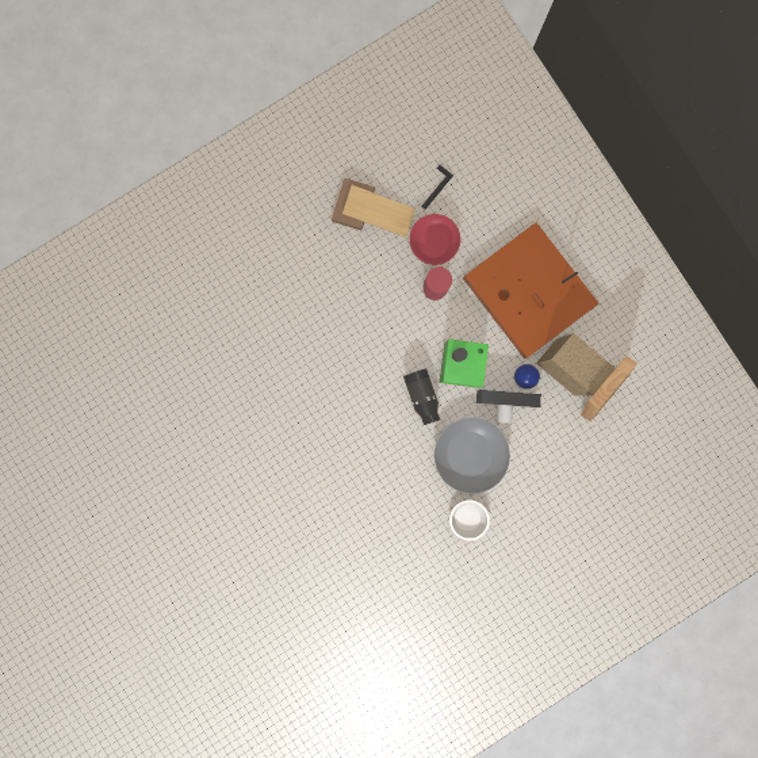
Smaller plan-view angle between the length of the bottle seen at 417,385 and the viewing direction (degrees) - 19°
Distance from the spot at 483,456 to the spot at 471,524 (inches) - 5in
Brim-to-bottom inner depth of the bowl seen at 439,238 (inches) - 1in
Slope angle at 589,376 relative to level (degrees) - 0°
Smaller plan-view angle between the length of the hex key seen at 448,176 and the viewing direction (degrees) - 39°
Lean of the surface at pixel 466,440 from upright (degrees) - 90°
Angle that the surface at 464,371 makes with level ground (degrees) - 0°
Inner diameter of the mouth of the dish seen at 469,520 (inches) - 2in
